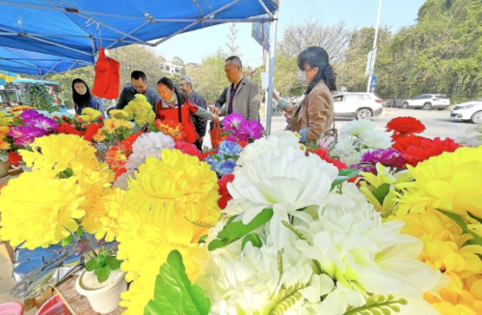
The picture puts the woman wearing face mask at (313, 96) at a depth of 189.2 cm.
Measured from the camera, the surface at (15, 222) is 85.1 cm away.
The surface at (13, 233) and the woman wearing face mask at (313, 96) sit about 181.8 cm from each other.
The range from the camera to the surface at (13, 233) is 85.5 cm.
